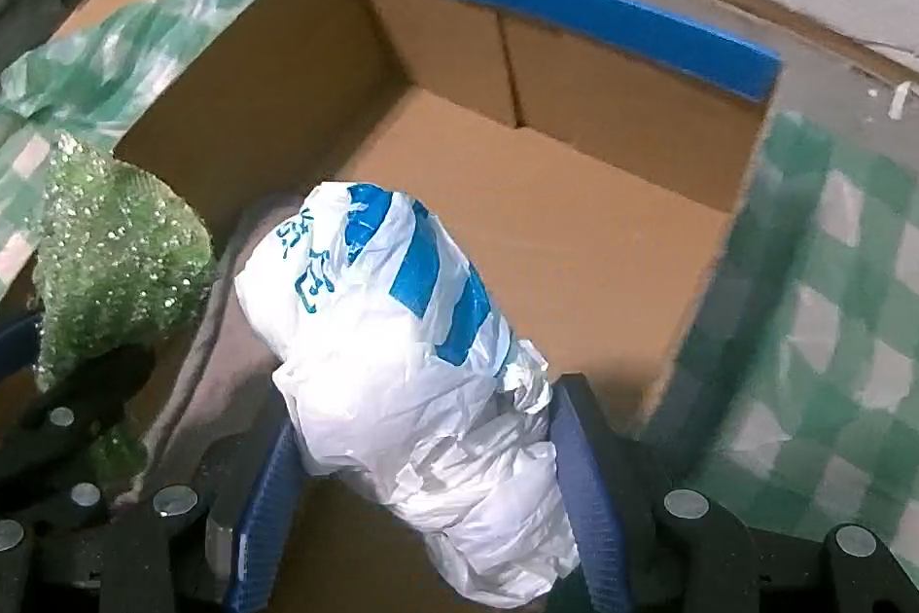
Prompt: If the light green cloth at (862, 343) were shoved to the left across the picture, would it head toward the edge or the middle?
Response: the middle

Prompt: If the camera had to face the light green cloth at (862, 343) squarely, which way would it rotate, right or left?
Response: right

